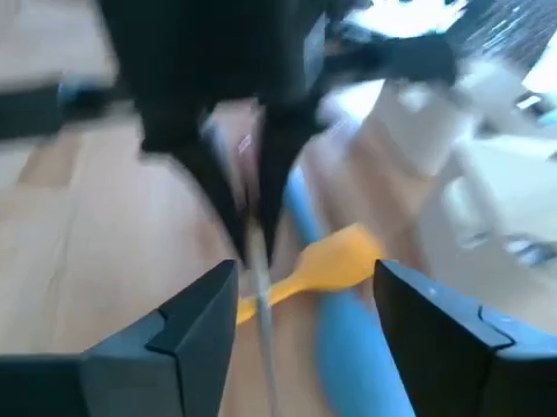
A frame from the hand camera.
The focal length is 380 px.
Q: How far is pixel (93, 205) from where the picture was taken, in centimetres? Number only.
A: 24.2
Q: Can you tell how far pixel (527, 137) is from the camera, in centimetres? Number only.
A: 43.6
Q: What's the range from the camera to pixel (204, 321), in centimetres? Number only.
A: 7.1
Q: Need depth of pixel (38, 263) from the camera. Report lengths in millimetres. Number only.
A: 204
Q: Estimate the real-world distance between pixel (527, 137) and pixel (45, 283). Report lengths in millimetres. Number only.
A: 493
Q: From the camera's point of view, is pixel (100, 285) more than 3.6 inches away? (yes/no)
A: yes
